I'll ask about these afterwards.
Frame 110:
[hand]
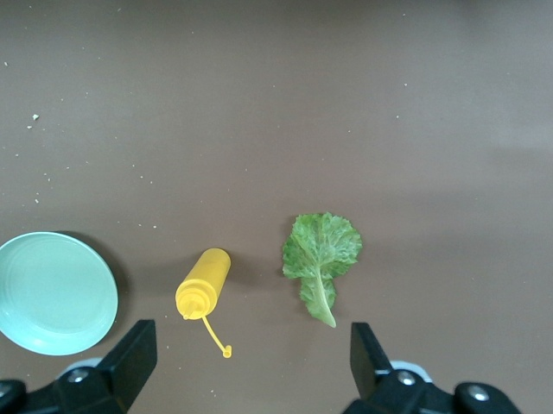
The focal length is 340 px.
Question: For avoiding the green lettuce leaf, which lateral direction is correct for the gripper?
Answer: Left.

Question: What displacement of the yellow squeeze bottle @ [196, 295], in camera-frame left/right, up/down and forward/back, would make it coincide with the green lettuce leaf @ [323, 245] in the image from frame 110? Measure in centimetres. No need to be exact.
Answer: Right: 16 centimeters / up: 4 centimeters / forward: 13 centimeters.

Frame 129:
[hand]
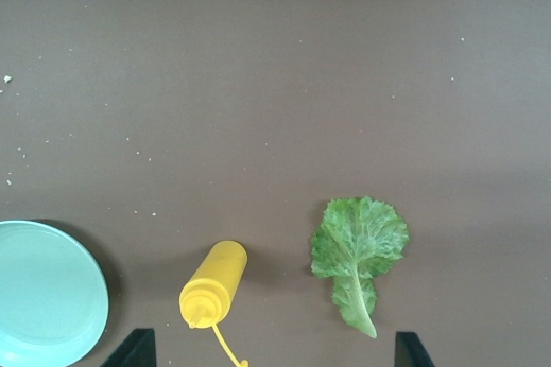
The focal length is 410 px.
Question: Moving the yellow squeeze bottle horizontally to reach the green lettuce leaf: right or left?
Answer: Right.

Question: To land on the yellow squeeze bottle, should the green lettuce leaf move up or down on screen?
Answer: Down.

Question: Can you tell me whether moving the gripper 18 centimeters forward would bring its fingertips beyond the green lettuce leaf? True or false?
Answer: False.

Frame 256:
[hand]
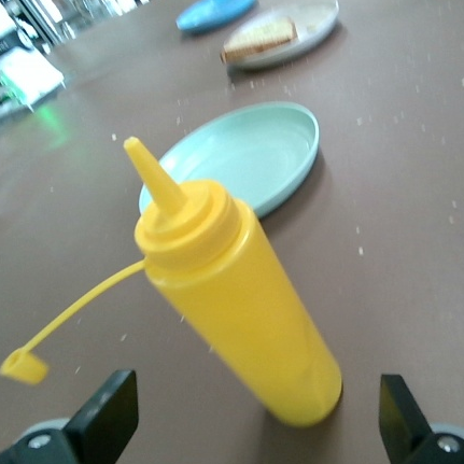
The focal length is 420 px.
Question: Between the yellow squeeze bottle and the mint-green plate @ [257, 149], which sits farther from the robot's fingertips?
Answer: The mint-green plate.

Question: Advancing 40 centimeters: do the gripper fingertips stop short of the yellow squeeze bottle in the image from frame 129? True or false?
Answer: False.

